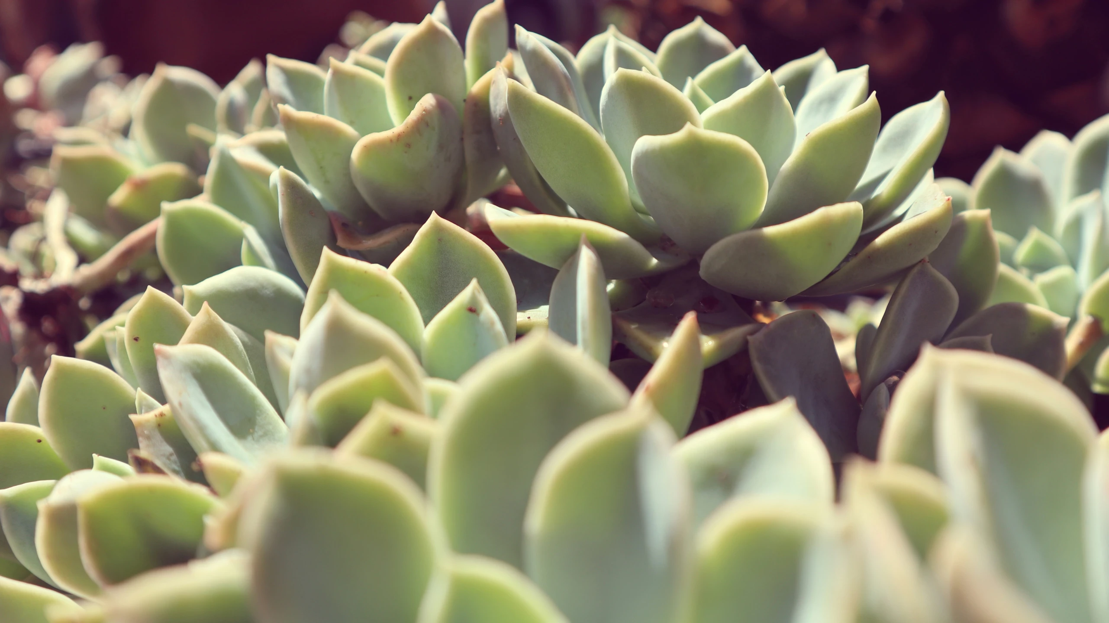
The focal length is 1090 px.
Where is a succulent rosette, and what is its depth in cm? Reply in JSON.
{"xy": [717, 167], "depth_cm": 20.6}
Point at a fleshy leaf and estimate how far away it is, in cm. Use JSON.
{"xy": [515, 423], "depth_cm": 16.1}
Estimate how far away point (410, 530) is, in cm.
15.4
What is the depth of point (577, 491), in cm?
15.3
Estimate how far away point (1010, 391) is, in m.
0.15
